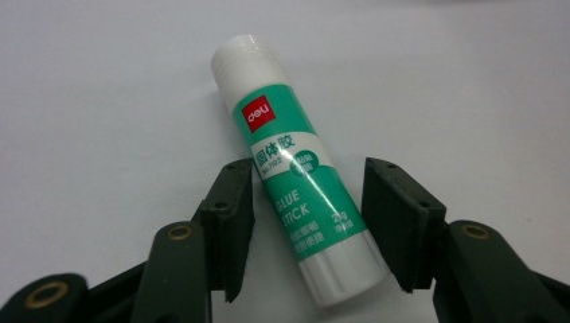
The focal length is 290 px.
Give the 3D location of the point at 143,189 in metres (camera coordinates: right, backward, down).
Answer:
(-0.054, -0.111, 0.010)

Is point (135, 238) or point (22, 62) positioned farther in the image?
point (22, 62)

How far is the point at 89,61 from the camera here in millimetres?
134

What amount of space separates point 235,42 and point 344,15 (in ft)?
0.245

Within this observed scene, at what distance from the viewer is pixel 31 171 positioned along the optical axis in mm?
111

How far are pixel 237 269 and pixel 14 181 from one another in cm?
10.0

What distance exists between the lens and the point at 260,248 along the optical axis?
0.105m

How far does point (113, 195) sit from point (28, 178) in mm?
34

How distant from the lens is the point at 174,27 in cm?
14.5

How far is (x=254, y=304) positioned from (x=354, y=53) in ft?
0.398

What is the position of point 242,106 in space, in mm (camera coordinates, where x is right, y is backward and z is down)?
(-15, -104, -19)

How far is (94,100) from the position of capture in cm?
12.6

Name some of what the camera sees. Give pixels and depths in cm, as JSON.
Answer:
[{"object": "glue stick", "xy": [296, 195], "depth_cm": 9.0}]

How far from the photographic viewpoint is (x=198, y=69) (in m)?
0.136

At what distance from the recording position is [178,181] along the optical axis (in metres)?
0.113

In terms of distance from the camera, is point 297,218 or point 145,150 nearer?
point 297,218

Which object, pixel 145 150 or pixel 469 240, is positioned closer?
pixel 469 240

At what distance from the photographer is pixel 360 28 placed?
0.152 m
